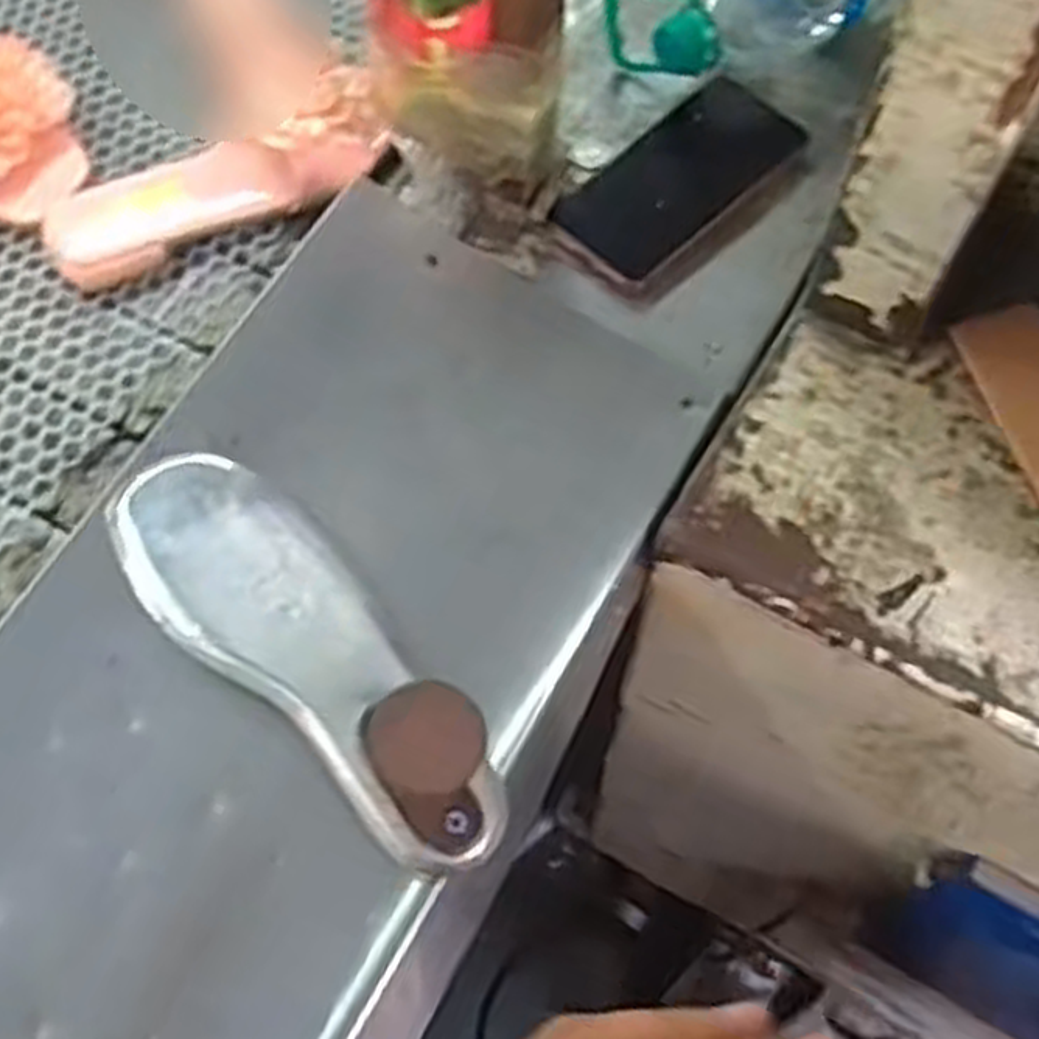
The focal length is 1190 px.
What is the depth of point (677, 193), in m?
0.717
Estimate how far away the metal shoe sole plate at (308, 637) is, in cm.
54.0
